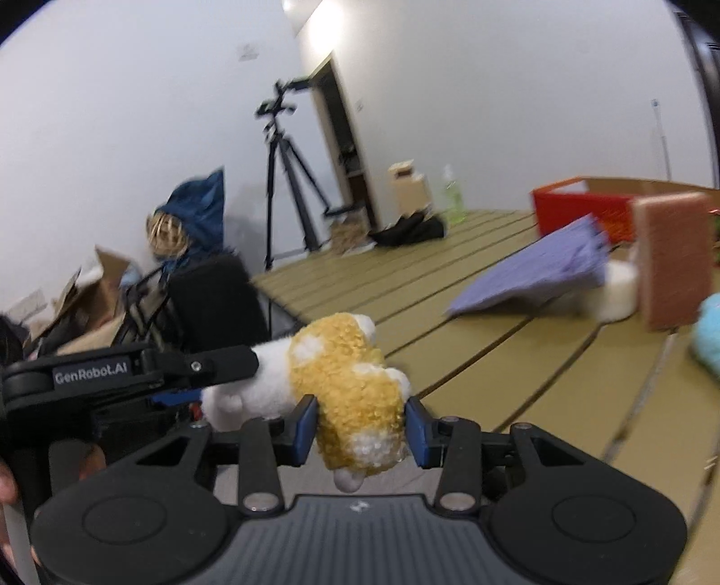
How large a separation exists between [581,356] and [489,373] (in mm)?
67

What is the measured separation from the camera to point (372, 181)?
310.9cm

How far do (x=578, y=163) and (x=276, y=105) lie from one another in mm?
1422

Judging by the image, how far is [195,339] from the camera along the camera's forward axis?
0.950 meters

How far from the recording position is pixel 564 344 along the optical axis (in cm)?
20.6

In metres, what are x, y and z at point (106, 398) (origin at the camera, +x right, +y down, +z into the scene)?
(-0.112, 0.032, 0.114)

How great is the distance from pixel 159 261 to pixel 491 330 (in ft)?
3.976

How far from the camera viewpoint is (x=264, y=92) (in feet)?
3.788

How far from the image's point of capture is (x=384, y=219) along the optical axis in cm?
324.8

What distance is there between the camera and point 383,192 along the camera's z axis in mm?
3030

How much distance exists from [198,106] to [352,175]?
2848 mm

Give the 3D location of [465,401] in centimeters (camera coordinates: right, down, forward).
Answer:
(6.3, 4.5, 18.9)

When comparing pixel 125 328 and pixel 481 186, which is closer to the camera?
pixel 125 328

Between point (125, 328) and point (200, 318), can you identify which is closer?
point (125, 328)

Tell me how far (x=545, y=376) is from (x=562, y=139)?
173.6 centimetres

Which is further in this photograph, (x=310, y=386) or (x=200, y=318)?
(x=200, y=318)

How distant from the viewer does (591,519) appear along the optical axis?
1.69 inches

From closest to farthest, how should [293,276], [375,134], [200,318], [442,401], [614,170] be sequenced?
[442,401] → [293,276] → [200,318] → [614,170] → [375,134]

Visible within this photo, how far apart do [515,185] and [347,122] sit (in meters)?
2.346

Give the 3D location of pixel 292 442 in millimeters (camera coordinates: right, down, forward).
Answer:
(-20, 35, 94)

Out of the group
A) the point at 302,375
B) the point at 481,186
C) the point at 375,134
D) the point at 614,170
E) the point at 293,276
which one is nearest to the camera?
the point at 302,375

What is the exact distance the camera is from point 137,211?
1.054 m

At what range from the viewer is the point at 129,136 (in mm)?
942
